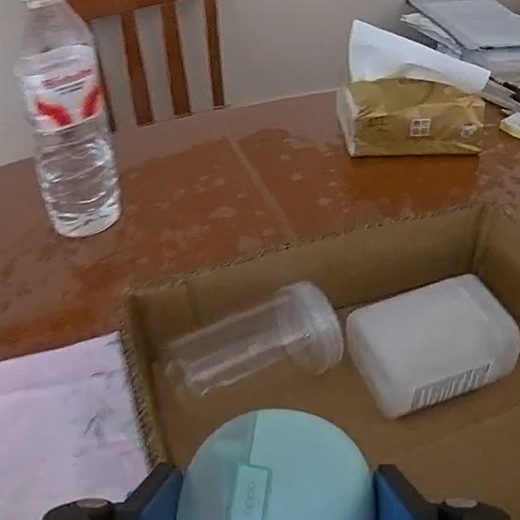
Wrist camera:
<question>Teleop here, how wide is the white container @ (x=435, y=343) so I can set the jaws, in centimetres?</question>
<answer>Approximately 6.5 cm</answer>
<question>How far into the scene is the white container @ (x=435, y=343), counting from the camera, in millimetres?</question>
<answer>Approximately 311 mm</answer>
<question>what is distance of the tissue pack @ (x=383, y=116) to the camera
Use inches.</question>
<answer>Approximately 19.9 in</answer>
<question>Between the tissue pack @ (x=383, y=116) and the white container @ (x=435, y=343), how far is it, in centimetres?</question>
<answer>Approximately 28.3 cm</answer>
